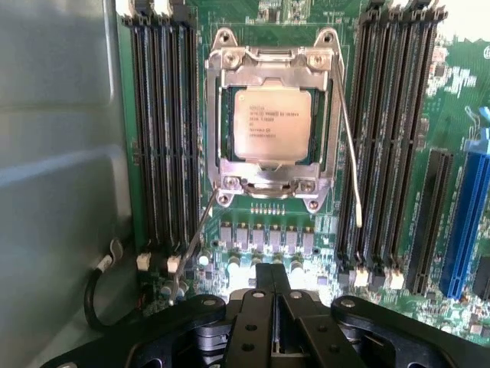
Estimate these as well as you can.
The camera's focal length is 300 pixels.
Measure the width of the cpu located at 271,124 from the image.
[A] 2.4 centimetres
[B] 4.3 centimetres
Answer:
B
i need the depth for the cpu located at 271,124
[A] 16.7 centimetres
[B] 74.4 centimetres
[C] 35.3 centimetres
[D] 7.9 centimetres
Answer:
A
